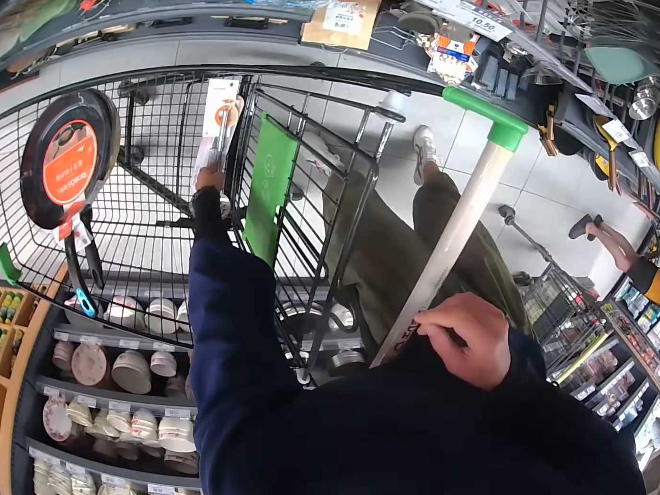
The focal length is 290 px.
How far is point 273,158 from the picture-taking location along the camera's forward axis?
18.49 inches

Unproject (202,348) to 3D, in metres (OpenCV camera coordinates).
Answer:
(-0.143, 0.107, 0.285)

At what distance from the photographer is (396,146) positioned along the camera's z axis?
1213 mm

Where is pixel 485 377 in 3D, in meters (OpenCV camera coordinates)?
(0.150, 0.129, 0.239)

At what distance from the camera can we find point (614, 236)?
1753 millimetres

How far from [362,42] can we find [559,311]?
153.6 cm

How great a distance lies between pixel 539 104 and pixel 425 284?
4.169 feet

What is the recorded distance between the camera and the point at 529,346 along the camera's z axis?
41.4 centimetres

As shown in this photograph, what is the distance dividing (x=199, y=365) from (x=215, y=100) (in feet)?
1.843

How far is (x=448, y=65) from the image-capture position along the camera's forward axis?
827mm

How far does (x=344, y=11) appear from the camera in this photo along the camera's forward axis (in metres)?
0.680

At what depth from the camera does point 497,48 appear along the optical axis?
2.641ft

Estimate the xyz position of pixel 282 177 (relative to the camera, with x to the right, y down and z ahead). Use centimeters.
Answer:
(-7.5, -10.8, 44.3)

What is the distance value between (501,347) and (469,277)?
0.348 m

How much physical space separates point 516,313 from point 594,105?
444 millimetres

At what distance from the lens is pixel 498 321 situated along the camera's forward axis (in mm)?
232

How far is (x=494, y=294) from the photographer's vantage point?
20.54 inches
